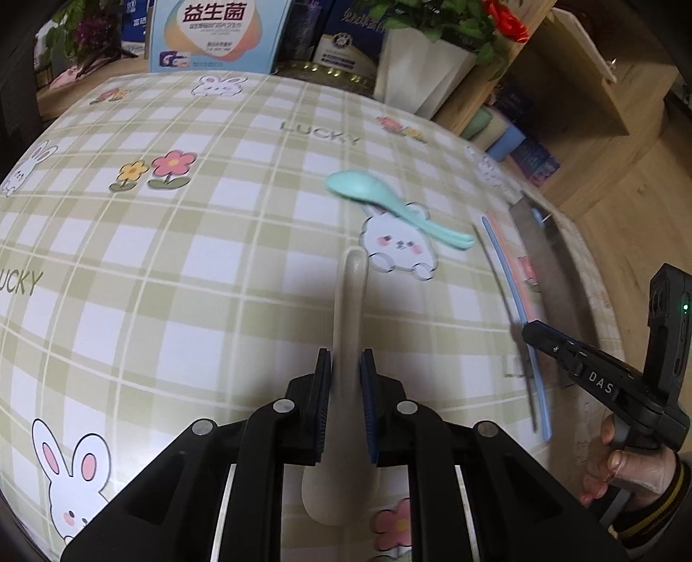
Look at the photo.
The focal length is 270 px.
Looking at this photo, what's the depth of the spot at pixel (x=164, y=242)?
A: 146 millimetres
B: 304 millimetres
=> A
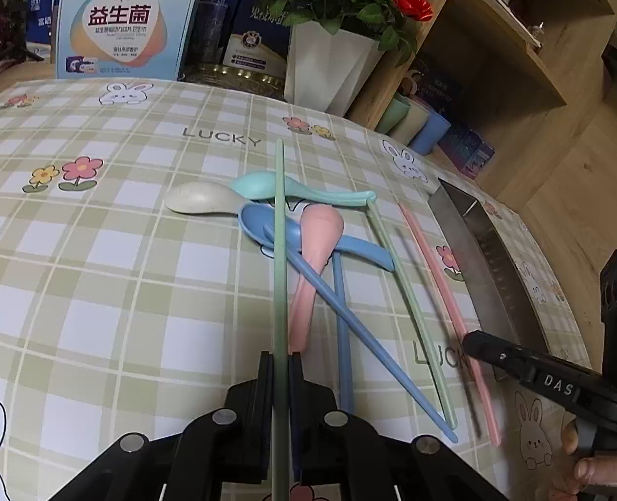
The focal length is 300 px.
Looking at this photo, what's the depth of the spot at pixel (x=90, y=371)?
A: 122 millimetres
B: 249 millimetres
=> A
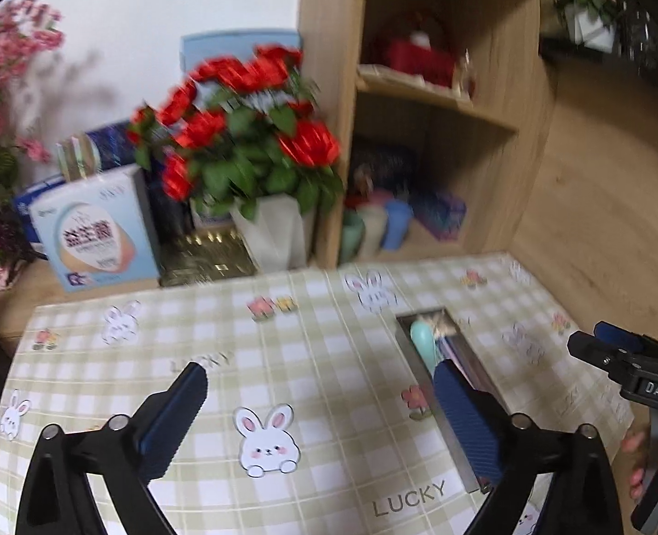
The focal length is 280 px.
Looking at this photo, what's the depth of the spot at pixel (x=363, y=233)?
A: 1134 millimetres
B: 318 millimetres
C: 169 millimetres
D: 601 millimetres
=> D
